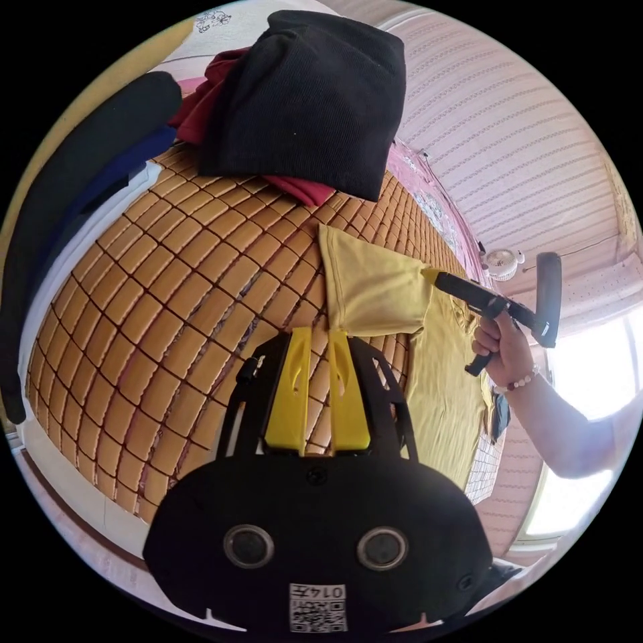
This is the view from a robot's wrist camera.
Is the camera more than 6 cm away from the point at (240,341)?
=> Yes
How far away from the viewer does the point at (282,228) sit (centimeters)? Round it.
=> Looks like 18 cm.
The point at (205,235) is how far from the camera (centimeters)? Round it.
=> Approximately 13 cm.
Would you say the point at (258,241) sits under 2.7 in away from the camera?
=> No
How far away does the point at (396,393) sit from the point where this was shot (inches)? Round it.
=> Depth: 3 in.
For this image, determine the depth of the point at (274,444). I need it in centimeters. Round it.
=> Depth: 6 cm.
